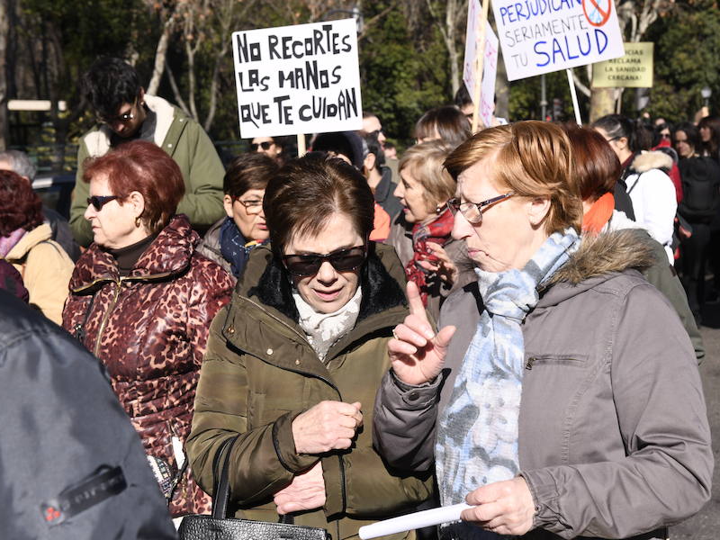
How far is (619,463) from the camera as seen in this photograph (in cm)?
191

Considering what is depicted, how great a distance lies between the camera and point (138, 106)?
4887 mm

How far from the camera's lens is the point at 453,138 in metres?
5.64

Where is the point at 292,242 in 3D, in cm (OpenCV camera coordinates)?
(-20, -8, 263)

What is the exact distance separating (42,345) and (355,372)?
4.90 ft

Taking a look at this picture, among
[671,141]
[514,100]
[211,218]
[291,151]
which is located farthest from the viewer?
[514,100]

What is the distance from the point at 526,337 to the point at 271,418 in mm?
793

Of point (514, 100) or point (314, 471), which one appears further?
point (514, 100)

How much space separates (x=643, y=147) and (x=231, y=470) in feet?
19.2

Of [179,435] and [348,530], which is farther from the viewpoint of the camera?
[179,435]

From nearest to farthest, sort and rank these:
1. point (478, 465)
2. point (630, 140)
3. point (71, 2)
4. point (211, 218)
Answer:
point (478, 465) → point (211, 218) → point (630, 140) → point (71, 2)

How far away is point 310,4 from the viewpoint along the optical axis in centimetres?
2813

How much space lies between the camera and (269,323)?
2.55 meters

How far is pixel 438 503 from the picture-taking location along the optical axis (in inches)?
103

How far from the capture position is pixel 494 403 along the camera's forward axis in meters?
2.11

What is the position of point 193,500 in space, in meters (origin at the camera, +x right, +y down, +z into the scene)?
(-0.57, 0.79, 3.07)

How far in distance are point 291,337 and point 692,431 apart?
1.10 meters

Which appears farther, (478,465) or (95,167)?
(95,167)

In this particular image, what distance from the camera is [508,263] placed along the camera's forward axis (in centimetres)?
222

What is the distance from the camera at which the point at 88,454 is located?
110 centimetres

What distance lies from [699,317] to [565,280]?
7743mm

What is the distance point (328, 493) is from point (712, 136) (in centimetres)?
935

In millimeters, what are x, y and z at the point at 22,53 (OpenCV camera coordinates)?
(-13143, -8441, 35072)
